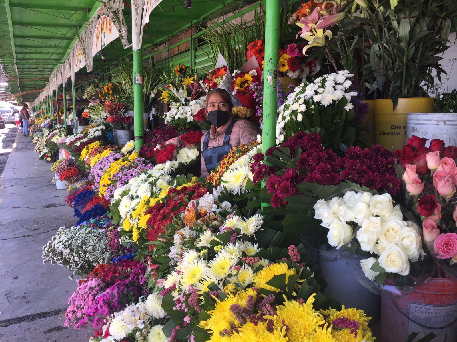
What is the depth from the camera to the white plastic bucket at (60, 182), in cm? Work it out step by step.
Edge pixels: (56, 173), (57, 189)
Actual size across the view: about 35.3 cm
Apparent size = sqrt((57 - 56)^2 + (189 - 173)^2) = 16 px
Focal length: about 340 px
Distance from the camera = focal length * actual size / apparent size = 340 * 35.3 / 16 = 750.1 cm
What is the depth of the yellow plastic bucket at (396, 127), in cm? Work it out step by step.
Edge pixels: (373, 110), (433, 110)
Actual size across the view: about 31.1 cm
Apparent size = 433 - 373 = 60 px
Distance from the camera = focal length * actual size / apparent size = 340 * 31.1 / 60 = 176.2 cm
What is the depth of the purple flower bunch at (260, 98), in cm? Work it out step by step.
Edge pixels: (261, 85), (261, 120)
Actual size across the view: about 25.8 cm
Apparent size = 120 - 85 = 35 px
Distance from the camera = focal length * actual size / apparent size = 340 * 25.8 / 35 = 250.6 cm
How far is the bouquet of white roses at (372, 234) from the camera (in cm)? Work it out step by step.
Edge pixels: (335, 196), (405, 275)
Actual size across the view: about 29.5 cm
Apparent size = sqrt((405 - 335)^2 + (275 - 196)^2) = 106 px
Distance from the camera = focal length * actual size / apparent size = 340 * 29.5 / 106 = 94.6 cm
